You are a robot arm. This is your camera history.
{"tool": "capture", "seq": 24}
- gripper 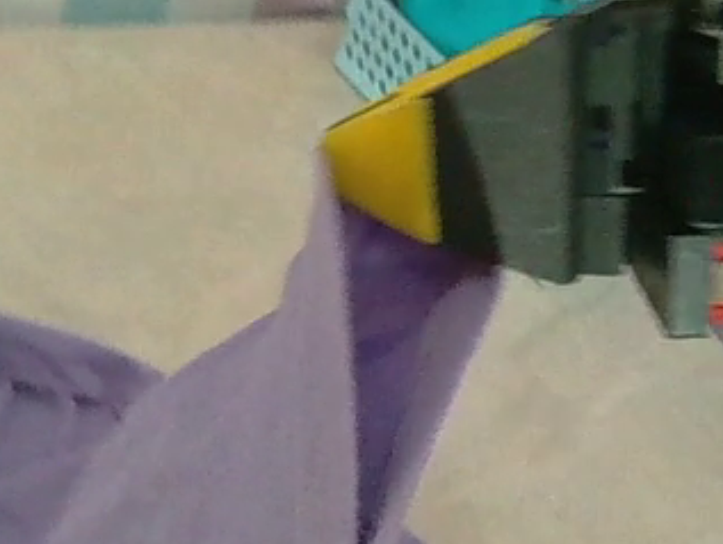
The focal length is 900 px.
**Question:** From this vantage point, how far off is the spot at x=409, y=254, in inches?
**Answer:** 9.0

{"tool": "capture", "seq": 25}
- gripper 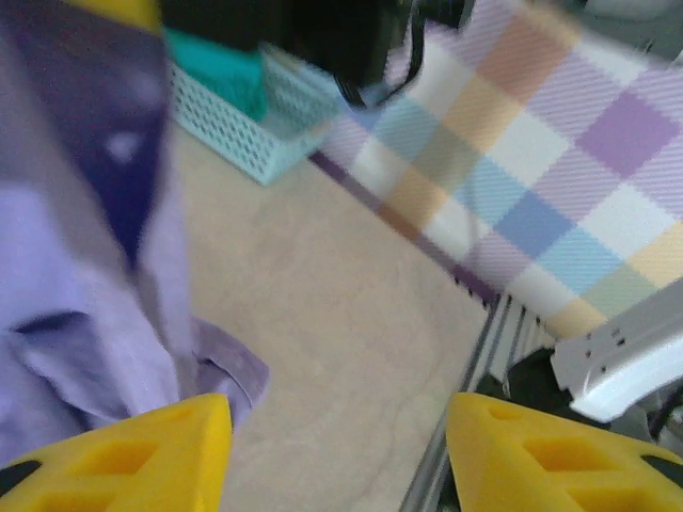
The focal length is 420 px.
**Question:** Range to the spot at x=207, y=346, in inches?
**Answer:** 15.4

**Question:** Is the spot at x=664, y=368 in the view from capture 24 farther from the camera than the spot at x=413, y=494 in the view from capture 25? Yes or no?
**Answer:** yes

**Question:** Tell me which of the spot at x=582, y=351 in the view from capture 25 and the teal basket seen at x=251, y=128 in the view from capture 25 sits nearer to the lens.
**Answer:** spot at x=582, y=351 in the view from capture 25

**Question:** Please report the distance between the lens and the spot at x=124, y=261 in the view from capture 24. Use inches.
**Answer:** 21.3

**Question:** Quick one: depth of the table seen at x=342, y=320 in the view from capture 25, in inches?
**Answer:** 20.2

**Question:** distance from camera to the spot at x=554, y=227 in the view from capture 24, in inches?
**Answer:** 8.2

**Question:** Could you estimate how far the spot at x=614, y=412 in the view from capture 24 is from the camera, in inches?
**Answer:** 24.5

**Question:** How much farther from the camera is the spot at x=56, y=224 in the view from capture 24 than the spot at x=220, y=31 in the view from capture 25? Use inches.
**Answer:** 17.3

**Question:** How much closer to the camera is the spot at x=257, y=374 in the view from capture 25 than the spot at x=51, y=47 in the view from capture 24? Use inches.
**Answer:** 9.7

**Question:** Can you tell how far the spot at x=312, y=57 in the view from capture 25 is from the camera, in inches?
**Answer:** 4.9

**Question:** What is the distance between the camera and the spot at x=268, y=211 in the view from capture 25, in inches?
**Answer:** 23.1

